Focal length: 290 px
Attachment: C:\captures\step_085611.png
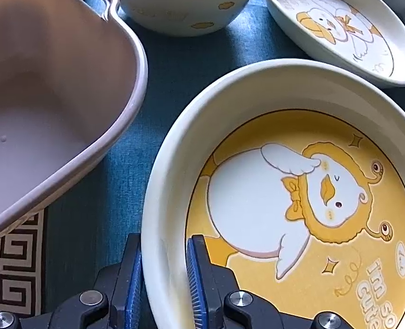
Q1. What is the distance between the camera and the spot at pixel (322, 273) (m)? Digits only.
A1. 0.142

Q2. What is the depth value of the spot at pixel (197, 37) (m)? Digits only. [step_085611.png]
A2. 0.198

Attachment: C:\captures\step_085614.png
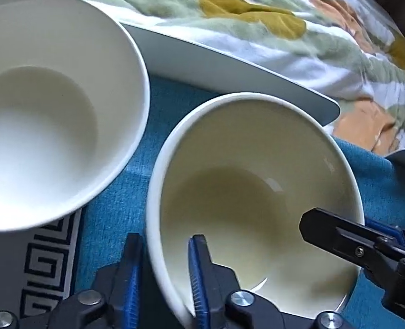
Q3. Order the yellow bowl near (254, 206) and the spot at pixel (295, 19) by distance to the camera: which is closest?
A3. yellow bowl near (254, 206)

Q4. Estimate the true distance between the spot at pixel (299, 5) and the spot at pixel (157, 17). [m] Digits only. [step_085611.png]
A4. 0.154

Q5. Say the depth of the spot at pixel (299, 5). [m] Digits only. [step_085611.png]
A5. 0.239

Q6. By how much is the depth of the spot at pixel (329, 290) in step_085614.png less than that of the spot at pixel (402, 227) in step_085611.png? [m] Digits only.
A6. 0.031

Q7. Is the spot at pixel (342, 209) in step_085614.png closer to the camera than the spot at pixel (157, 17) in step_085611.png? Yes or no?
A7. Yes

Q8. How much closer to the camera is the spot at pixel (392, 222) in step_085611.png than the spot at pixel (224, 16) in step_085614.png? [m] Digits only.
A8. 0.304

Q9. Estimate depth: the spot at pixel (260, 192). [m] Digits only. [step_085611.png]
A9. 0.153

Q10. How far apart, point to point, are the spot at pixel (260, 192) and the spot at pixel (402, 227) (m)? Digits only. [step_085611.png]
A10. 0.110

